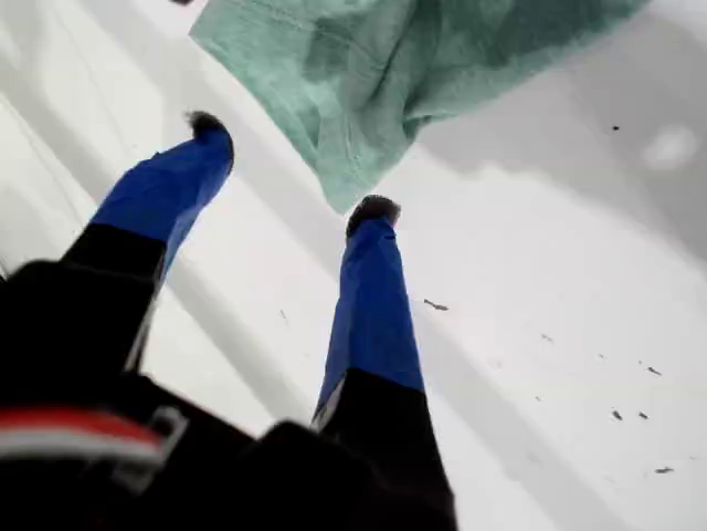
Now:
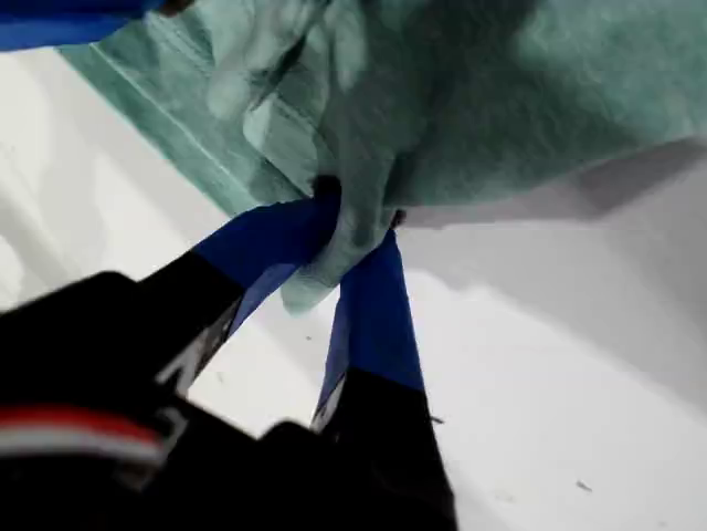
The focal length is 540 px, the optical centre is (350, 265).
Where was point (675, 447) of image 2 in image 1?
[614, 287]
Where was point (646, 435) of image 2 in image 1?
[593, 282]
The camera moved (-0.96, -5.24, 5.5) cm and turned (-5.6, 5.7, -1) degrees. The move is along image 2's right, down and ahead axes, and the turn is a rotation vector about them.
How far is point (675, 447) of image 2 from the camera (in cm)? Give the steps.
In image 1: (614, 287)
Lens distortion: small
With the camera's turn undone = (614, 287) rotated by (5.6, -5.7, 1) degrees = (550, 238)
Parallax in y = 238 − 447 = -209 px
Pixels from centre = 238 − 265 = -27 px
Depth = (focal length × move down − pixels from centre × move ahead) / parallax = (540 × (-5.24) − (-27) × 5.5) / (-209) = (-2829.6 − (-148.5)) / (-209) = -2681.1 / (-209) = 12.8 cm
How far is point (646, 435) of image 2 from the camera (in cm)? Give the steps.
In image 1: (593, 282)
Lens distortion: small
With the camera's turn undone = (593, 282) rotated by (5.6, -5.7, 1) degrees = (531, 233)
Parallax in y = 233 − 435 = -202 px
Pixels from centre = 233 − 265 = -32 px
Depth = (focal length × move down − pixels from centre × move ahead) / parallax = (540 × (-5.24) − (-32) × 5.5) / (-202) = (-2829.6 − (-176)) / (-202) = -2653.6 / (-202) = 13.1 cm
